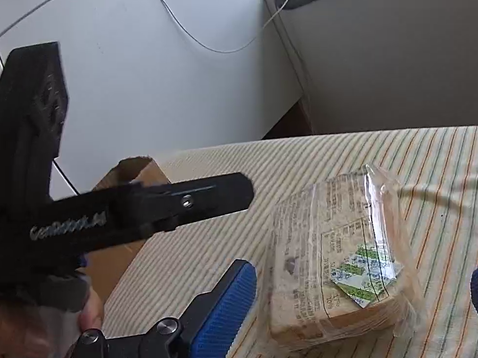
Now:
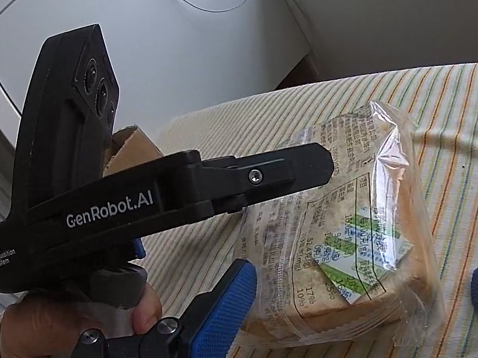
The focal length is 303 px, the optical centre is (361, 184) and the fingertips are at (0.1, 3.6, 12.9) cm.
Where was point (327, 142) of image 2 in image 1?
[332, 193]
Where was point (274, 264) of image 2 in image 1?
[303, 282]
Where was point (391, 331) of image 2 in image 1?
[388, 334]
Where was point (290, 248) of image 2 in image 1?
[315, 269]
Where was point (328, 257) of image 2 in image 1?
[342, 277]
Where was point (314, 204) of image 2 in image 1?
[327, 236]
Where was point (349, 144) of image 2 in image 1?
[351, 193]
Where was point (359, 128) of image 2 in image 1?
[358, 182]
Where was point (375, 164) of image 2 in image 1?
[374, 208]
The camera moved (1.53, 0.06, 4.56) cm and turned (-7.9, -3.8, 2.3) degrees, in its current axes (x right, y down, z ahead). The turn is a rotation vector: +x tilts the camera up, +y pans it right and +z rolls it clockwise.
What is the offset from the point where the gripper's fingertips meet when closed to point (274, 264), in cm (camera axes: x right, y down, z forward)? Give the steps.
Same point in image 1: (303, 282)
Lens distortion: small
With the camera's turn undone = (303, 282) rotated by (7.9, 3.8, -2.3) degrees = (328, 239)
Parallax in x = 328 − 274 = 54 px
Pixels from centre = 328 − 361 = -33 px
Depth = (focal length × move right − pixels from centre × move ahead) ÷ parallax = (303 × 1.53 − (-33) × 4.56) ÷ 54 = (463.59 − (-150.48)) ÷ 54 = 614.07 ÷ 54 = 11.4 cm
Right of the camera ≈ -3.5 cm
Down from the camera ≈ 3.2 cm
From the fingertips = (right, down, depth) − fingertips = (-3.5, 3.2, 11.4) − (0.1, 3.6, 12.9) = (-3.6, -0.4, -1.5) cm
Between the fingers? maybe
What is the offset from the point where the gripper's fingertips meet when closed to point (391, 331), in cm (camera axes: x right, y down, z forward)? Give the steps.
Same point in image 1: (388, 334)
Lens distortion: too large to triangulate
Depth ≈ 11.1 cm
Right of the camera ≈ 1.2 cm
Down from the camera ≈ 5.9 cm
From the fingertips = (right, down, depth) − fingertips = (1.2, 5.9, 11.1) − (0.1, 3.6, 12.9) = (1.1, 2.3, -1.8) cm
Between the fingers? maybe
